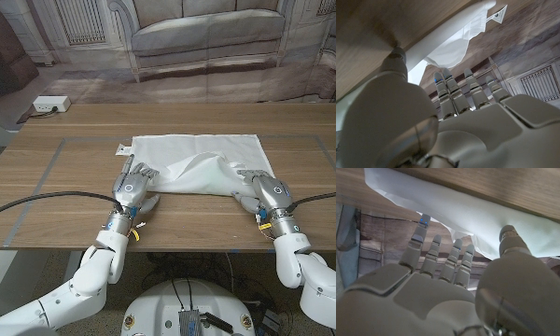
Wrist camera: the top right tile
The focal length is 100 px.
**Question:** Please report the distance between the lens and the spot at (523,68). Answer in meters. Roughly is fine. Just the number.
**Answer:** 0.55

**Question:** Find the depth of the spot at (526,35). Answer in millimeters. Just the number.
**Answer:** 527

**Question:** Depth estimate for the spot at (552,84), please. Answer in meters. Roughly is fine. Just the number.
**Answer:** 0.53

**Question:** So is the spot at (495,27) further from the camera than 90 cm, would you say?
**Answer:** nope

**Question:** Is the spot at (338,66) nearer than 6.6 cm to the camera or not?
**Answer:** nope

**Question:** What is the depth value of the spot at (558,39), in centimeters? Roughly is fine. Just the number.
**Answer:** 49

